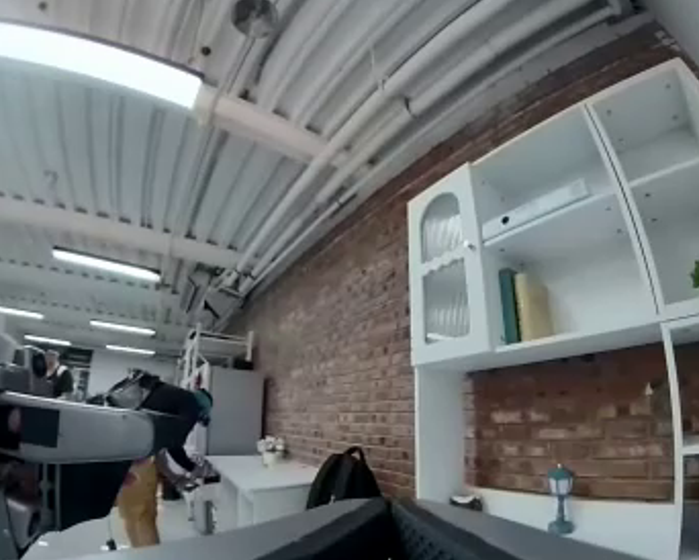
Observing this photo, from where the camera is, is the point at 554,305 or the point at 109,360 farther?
the point at 109,360

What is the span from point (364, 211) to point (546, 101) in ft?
4.367

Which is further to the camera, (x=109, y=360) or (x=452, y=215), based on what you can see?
(x=109, y=360)

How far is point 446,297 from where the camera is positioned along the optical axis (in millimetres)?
967

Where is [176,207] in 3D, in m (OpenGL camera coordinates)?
(-1.706, 0.760, -2.978)

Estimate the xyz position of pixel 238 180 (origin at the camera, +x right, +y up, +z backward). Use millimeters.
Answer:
(-968, 877, -2697)

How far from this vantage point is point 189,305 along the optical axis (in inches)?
173.28

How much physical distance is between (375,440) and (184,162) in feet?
8.379

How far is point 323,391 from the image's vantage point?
2.057 meters

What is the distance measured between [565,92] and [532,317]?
1.126 metres

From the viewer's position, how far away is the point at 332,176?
2.136 metres

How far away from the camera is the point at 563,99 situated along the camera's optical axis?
1.155 meters

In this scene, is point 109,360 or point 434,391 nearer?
point 434,391

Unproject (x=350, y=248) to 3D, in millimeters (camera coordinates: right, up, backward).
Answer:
(6, 229, -2263)

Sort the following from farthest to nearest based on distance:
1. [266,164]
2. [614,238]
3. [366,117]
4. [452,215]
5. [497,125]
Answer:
[266,164]
[366,117]
[497,125]
[452,215]
[614,238]

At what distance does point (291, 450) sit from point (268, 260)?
177.5 centimetres

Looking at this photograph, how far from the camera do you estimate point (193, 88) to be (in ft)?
4.807

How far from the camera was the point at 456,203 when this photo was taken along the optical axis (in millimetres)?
1048

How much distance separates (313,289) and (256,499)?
5.354ft

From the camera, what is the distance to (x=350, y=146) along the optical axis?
1924mm

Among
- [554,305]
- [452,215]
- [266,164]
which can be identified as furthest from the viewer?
[266,164]

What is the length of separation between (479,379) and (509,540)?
3.928 ft

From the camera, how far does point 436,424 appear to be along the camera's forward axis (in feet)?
3.108
